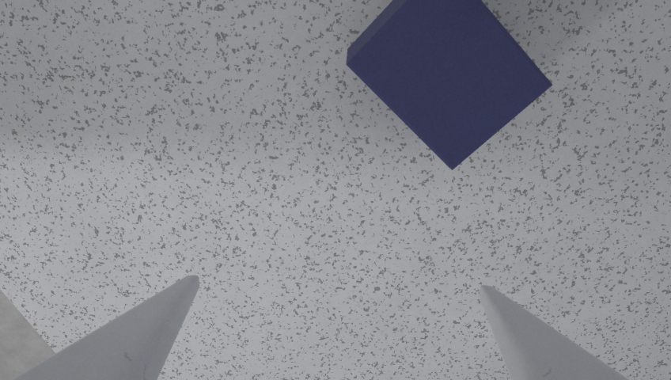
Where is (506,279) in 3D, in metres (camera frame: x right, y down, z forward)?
(0.086, 0.046, 0.224)

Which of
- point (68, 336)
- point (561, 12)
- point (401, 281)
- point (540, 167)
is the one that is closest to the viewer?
point (561, 12)

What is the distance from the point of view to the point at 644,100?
18.4 cm

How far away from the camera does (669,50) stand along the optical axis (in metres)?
0.176

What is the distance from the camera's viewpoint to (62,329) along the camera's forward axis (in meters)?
0.250

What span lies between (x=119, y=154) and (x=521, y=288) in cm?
20.7

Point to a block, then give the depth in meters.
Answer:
(446, 72), 0.142 meters

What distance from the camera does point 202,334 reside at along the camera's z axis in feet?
0.811

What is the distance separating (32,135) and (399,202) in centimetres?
17.0

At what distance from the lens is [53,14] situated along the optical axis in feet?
0.586

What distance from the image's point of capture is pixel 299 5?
0.174 meters

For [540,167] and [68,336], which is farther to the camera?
[68,336]

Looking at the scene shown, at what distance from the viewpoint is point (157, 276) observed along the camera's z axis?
232 mm

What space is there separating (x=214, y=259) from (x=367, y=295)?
0.081 m

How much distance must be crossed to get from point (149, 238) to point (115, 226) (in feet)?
0.055

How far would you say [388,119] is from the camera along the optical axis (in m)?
0.192

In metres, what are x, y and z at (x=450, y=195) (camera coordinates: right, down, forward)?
(0.054, 0.003, 0.206)

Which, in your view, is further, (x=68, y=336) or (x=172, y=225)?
(x=68, y=336)
